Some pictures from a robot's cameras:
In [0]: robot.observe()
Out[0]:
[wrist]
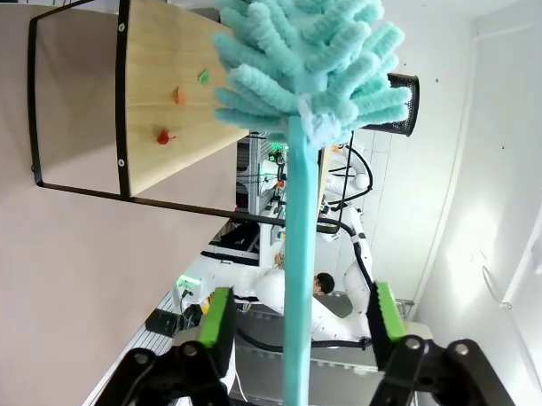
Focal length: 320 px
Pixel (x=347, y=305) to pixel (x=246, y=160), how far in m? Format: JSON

{"result_m": 2.84}

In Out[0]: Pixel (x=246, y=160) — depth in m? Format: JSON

{"result_m": 2.49}

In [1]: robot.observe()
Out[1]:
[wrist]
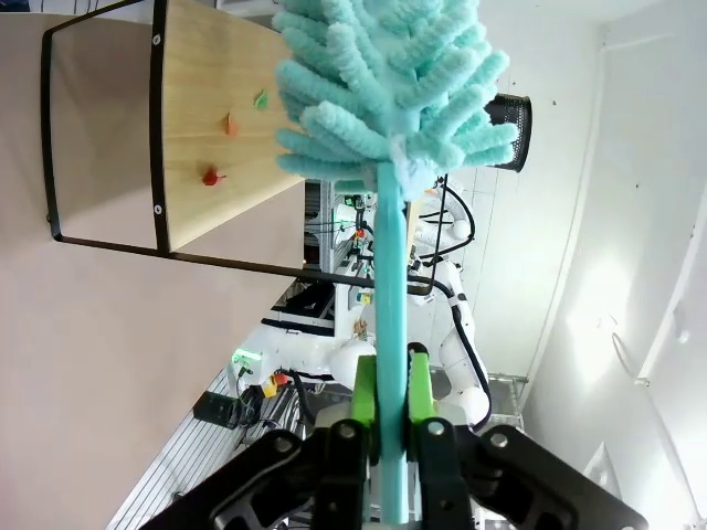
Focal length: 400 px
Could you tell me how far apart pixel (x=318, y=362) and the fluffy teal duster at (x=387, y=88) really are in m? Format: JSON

{"result_m": 0.99}

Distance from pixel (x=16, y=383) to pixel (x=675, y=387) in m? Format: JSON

{"result_m": 2.50}

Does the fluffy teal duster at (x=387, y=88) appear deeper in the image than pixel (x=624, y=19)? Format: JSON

{"result": false}

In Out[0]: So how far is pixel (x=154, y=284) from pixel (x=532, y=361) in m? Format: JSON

{"result_m": 2.22}

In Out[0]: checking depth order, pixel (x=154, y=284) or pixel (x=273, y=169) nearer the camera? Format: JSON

{"result": "pixel (x=154, y=284)"}

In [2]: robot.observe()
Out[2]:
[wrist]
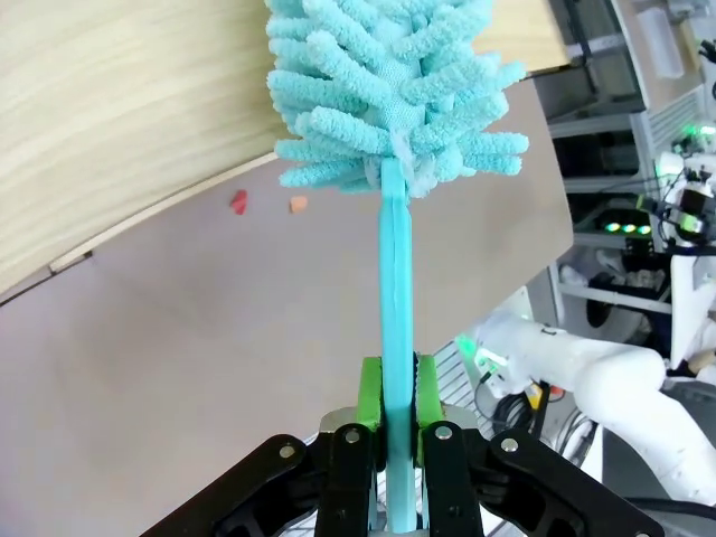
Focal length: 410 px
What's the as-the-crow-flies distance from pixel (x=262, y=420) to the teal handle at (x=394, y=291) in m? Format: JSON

{"result_m": 0.49}

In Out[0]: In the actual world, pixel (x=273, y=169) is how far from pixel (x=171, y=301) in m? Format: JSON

{"result_m": 1.29}

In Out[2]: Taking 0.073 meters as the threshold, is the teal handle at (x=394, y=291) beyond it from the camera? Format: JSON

{"result": true}

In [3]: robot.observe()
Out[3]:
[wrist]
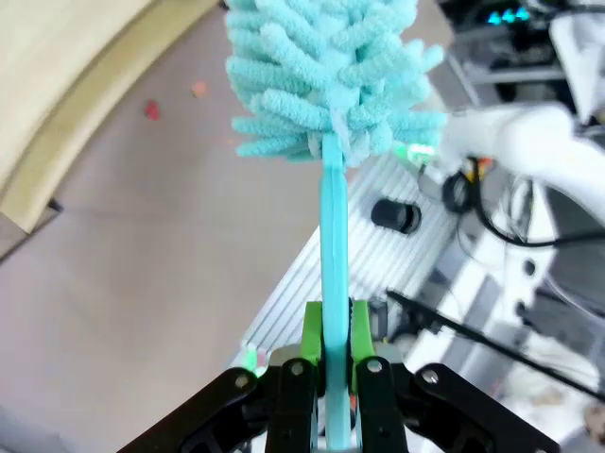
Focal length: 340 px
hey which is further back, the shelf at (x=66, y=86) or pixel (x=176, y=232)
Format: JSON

{"result": "pixel (x=176, y=232)"}

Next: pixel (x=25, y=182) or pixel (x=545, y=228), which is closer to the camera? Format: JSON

{"result": "pixel (x=25, y=182)"}

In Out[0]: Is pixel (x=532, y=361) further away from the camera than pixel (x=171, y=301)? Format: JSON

{"result": true}

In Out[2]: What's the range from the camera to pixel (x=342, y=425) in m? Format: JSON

{"result_m": 0.11}

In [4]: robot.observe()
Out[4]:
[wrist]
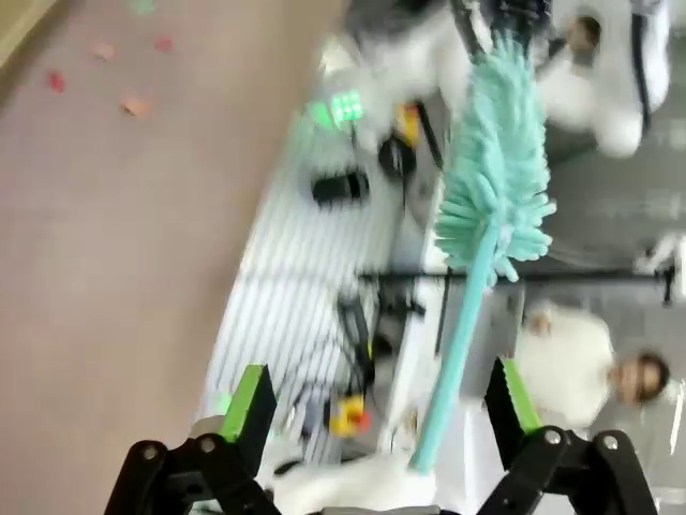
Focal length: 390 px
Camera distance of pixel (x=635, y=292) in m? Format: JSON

{"result_m": 2.16}

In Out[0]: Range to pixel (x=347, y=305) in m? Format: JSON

{"result_m": 4.31}

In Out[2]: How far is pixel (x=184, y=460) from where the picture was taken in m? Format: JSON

{"result_m": 0.49}

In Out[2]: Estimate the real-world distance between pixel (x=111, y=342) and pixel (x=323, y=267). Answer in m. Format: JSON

{"result_m": 0.30}

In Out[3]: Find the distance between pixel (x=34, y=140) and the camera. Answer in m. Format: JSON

{"result_m": 0.26}

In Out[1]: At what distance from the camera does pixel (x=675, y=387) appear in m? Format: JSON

{"result_m": 1.60}

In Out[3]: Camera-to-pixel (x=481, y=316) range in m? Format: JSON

{"result_m": 1.00}

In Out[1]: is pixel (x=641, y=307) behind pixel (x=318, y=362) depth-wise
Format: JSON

{"result": true}

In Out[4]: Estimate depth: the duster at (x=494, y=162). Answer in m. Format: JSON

{"result_m": 0.31}

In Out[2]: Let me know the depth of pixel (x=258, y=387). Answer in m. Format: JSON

{"result_m": 0.53}

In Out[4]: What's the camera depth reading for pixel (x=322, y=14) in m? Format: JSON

{"result_m": 0.66}

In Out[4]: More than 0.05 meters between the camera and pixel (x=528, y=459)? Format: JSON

{"result": true}

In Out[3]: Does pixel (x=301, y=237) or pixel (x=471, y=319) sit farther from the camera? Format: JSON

{"result": "pixel (x=471, y=319)"}

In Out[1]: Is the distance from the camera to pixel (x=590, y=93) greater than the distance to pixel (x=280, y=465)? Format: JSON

{"result": true}

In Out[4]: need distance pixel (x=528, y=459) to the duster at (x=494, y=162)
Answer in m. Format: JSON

{"result_m": 0.27}

